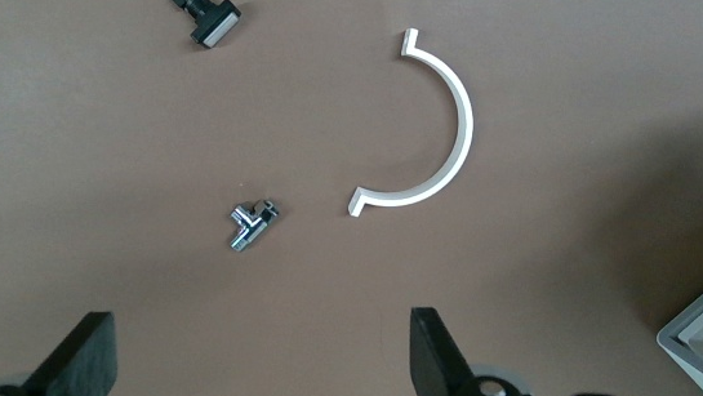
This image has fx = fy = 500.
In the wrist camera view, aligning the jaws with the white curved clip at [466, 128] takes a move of 7.0 in right and 1.4 in up.
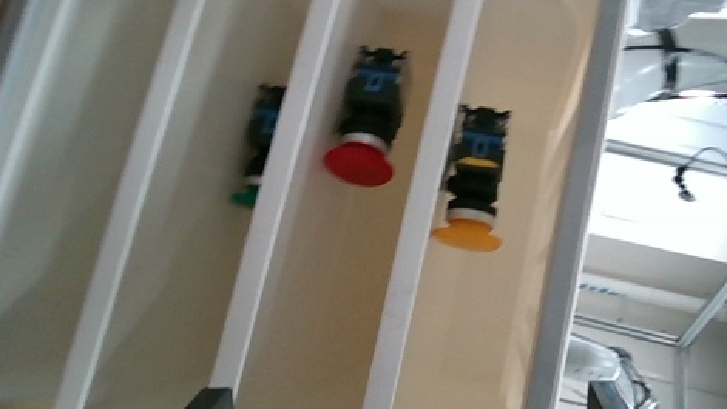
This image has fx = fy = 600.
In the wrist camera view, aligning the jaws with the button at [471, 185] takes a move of 0.8 in right and 1.6 in up.
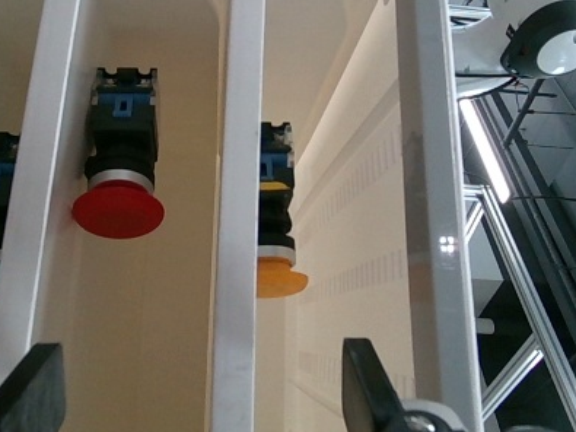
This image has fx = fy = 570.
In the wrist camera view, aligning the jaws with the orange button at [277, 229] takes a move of 1.0 in right and 0.7 in up.
